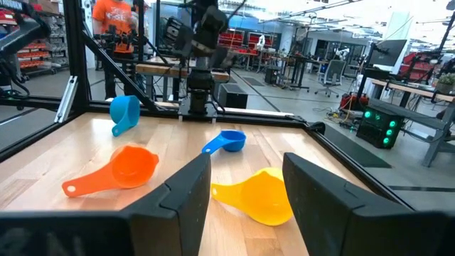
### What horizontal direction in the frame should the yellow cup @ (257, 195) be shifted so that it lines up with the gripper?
left

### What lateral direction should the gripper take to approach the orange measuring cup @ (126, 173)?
left

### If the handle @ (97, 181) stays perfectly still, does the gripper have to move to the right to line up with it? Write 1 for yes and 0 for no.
0

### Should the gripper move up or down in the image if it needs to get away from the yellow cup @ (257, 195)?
up

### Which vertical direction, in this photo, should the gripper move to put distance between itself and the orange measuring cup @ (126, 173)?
up

